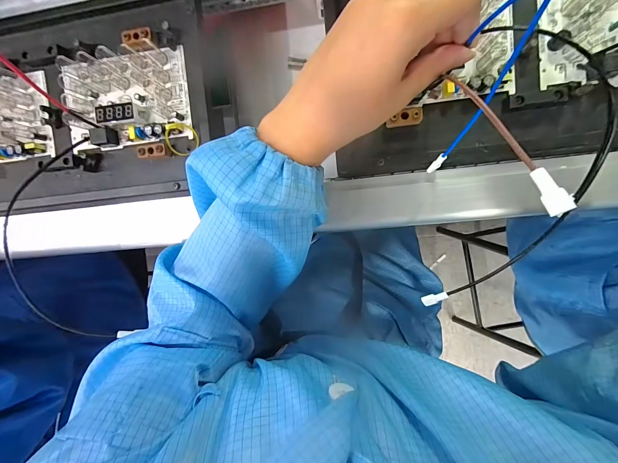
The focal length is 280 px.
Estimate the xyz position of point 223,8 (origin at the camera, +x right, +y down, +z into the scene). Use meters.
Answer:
(-0.094, -0.247, 0.310)

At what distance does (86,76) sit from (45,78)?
0.055 metres

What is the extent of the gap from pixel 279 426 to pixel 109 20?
0.404m

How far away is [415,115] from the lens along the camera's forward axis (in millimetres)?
245

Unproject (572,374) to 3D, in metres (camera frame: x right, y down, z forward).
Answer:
(0.221, 0.120, 0.235)

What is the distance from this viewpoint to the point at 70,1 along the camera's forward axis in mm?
286

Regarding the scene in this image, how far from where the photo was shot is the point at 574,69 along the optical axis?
0.238 m

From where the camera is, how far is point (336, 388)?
0.200 meters

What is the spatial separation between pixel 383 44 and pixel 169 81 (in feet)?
0.762

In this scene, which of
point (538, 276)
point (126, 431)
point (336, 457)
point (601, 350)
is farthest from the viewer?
point (538, 276)

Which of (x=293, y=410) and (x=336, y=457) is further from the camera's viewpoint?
(x=293, y=410)

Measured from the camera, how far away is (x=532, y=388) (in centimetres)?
26.8

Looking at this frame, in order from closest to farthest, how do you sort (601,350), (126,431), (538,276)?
(126,431), (601,350), (538,276)

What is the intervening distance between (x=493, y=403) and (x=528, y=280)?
389 millimetres

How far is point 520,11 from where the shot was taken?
0.241m

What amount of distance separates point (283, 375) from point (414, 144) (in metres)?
0.227

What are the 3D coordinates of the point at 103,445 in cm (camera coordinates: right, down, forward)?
(-11.9, 12.4, 16.3)

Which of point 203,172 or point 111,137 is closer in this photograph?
point 203,172

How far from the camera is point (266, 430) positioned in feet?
0.566

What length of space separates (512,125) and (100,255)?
0.668 metres

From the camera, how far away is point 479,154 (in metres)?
0.246

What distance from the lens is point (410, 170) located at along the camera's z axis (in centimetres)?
26.7

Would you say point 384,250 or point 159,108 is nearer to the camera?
point 159,108
